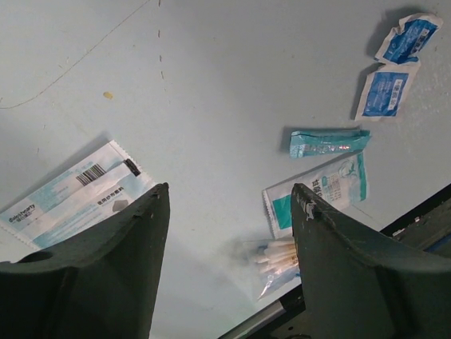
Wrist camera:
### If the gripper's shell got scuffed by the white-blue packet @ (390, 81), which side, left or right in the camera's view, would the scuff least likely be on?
left

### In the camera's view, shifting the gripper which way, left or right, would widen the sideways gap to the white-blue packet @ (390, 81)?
left

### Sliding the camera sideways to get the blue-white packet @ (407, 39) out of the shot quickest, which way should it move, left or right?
left

